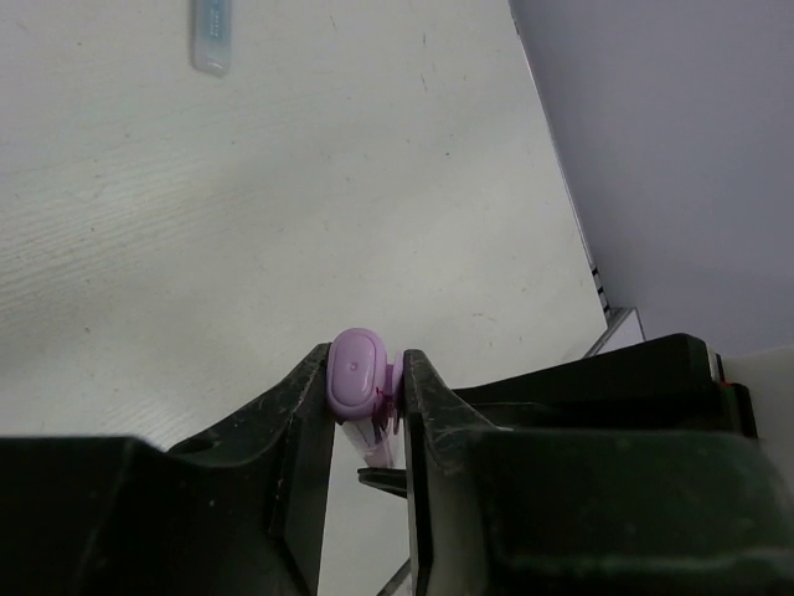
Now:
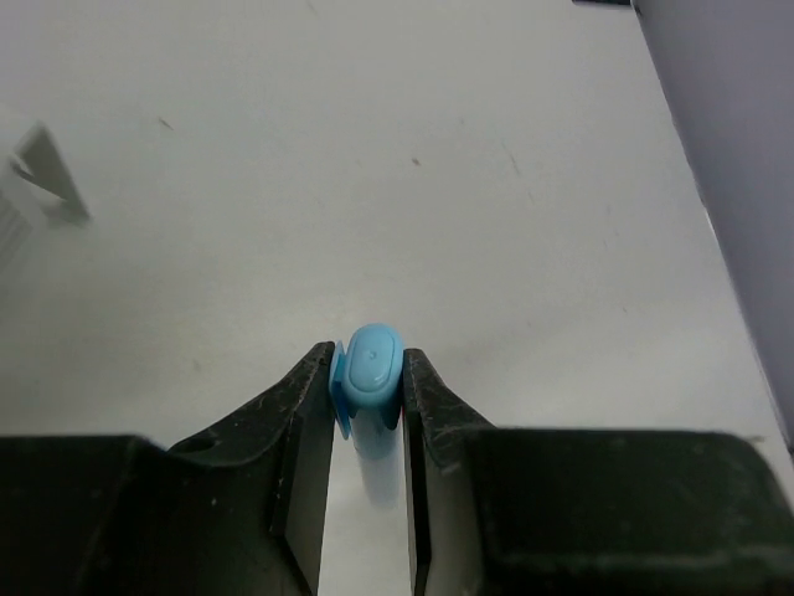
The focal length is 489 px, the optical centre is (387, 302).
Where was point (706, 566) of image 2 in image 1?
on the gripper
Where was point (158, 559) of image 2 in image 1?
on the gripper
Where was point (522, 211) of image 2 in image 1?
[328, 47]
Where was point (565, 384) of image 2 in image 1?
[395, 245]
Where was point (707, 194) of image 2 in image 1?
[523, 28]
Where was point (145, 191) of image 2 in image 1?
out of view
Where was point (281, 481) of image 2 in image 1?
on the gripper
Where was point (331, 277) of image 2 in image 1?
[78, 146]
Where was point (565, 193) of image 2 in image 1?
[376, 24]
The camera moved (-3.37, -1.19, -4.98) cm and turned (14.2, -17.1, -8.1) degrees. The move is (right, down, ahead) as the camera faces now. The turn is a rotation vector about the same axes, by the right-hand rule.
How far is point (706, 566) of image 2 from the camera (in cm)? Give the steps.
Match in image 1: it moves with the camera, so can't triangulate
Depth by eye ≈ 2.9 cm
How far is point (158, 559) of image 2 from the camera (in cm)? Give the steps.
Match in image 1: it moves with the camera, so can't triangulate
Depth by eye ≈ 4.4 cm
